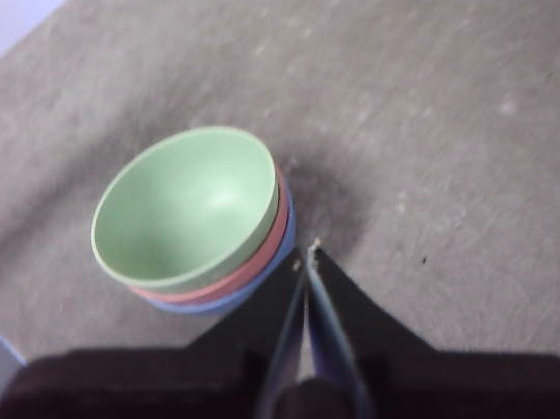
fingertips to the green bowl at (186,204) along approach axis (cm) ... 29
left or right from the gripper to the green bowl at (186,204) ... left
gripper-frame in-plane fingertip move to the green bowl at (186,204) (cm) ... left: 11, then down: 12
